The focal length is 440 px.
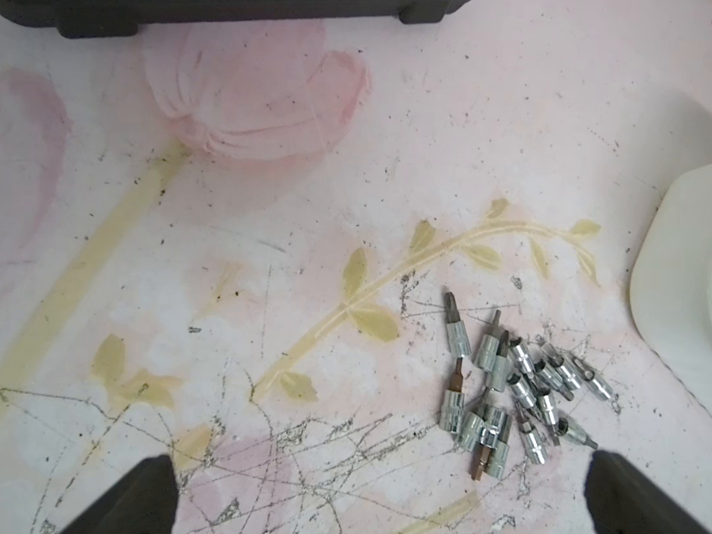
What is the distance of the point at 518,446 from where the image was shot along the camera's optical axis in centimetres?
26.3

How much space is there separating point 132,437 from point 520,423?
20.2cm

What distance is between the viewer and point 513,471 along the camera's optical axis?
26.0 centimetres

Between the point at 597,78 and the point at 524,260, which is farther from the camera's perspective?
the point at 597,78

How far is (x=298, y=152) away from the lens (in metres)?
0.223

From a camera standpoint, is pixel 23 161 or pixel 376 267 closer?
pixel 23 161

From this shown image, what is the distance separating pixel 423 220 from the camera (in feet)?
0.810

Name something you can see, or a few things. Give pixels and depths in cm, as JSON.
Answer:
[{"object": "desktop", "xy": [238, 257], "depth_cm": 21.1}]

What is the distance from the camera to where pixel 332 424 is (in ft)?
0.733

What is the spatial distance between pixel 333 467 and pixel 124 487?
14.8cm

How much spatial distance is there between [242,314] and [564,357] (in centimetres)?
19.7

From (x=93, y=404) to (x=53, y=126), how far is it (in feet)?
0.356

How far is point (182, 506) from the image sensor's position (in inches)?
7.83

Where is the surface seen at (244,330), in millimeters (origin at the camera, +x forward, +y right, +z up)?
(211, -51, -27)

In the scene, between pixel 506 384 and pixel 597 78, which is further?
pixel 597 78

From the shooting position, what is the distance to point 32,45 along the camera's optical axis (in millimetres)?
185

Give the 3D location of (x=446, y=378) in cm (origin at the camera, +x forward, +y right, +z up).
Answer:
(24.7, 5.1, -5.7)

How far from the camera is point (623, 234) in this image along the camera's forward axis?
0.304 metres
